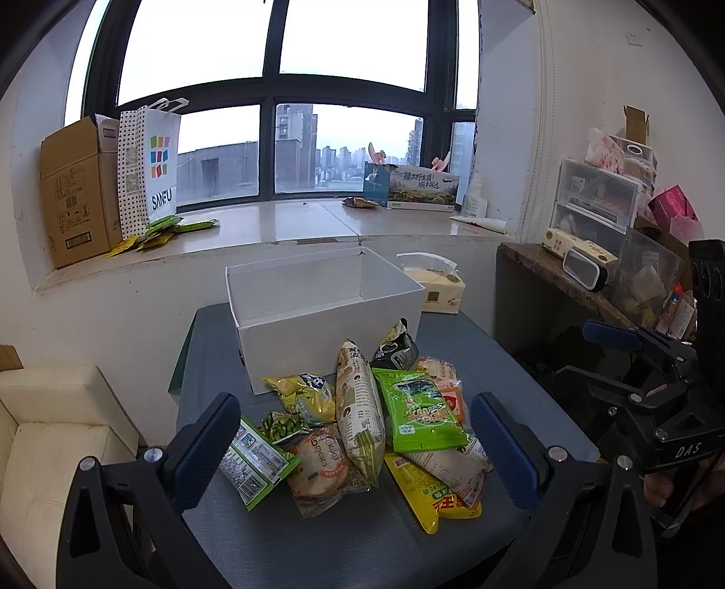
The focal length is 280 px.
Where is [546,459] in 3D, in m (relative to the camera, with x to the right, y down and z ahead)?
(0.058, 0.045, 0.062)

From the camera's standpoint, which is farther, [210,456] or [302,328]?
[302,328]

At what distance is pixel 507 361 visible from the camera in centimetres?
47.0

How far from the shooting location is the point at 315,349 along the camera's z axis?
0.38 metres

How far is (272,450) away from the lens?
0.851 feet

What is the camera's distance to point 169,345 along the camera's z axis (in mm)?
577

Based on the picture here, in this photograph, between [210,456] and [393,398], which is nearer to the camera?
[210,456]

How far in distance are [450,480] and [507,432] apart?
0.21m

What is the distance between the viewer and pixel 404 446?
23.8 centimetres

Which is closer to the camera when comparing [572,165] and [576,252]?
[576,252]

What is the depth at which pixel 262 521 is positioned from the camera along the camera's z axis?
222mm

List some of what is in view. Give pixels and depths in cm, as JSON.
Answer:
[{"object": "round cracker pack", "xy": [320, 462], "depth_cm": 26.1}, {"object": "green-and-white packet", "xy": [256, 456], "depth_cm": 25.3}, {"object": "table", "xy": [218, 345], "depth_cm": 46.3}, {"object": "yellow bag", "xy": [306, 392], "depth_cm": 32.0}, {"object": "long beige bag", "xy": [360, 408], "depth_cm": 27.2}]

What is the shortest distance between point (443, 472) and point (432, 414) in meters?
0.07

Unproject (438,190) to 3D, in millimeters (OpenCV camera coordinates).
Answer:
(305, -464, 945)

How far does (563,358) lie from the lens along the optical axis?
1.12 meters

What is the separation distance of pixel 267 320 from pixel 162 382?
0.41 m

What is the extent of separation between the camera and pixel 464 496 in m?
0.23

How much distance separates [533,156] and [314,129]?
2.674 feet
